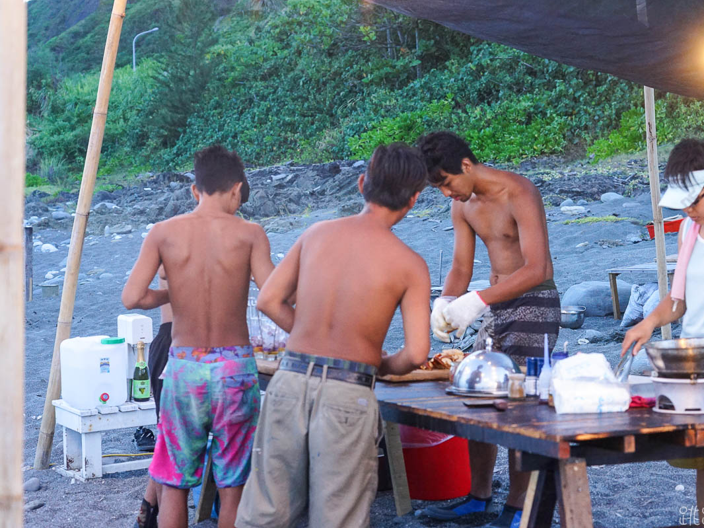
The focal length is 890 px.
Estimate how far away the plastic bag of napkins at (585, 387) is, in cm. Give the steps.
Endpoints: (549, 392), (629, 392)
Real span ~ 26.3 cm
Apparent span = 629 - 549 = 80 px
Depth = focal length * real span / apparent span = 890 * 26.3 / 80 = 292.6 cm
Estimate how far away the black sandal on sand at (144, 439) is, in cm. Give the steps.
Endpoints: (145, 426), (145, 452)
Real span ~ 16.7 cm
Apparent span = 452 - 426 = 26 px
Depth = focal length * real span / apparent span = 890 * 16.7 / 26 = 571.7 cm
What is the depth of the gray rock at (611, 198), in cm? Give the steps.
Endpoints: (600, 200), (622, 195)
Real span ~ 35.4 cm
Apparent span = sqrt((622 - 600)**2 + (200 - 195)**2) = 23 px
Depth = focal length * real span / apparent span = 890 * 35.4 / 23 = 1369.8 cm
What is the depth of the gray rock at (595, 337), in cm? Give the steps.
Endpoints: (579, 337), (608, 336)
Real span ~ 28.2 cm
Apparent span = sqrt((608 - 579)**2 + (337 - 336)**2) = 29 px
Depth = focal length * real span / apparent span = 890 * 28.2 / 29 = 865.4 cm
